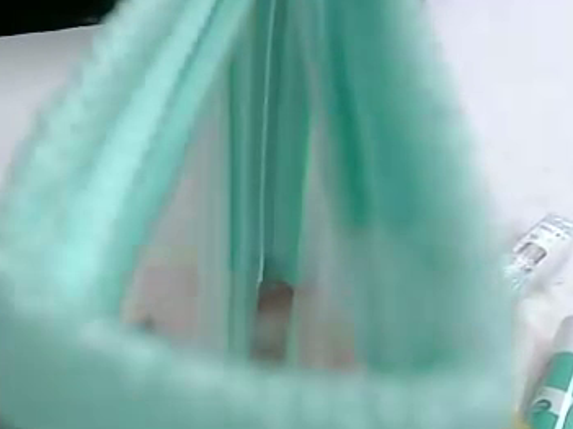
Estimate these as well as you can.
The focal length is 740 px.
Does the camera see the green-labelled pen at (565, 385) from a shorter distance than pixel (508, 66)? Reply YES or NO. YES
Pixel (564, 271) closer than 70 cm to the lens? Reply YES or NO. YES
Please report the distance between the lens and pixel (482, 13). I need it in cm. I'd estimate 50.5 cm.
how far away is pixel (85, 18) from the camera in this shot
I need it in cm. Maybe 61.7 cm.
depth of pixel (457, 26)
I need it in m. About 0.491 m from the camera.
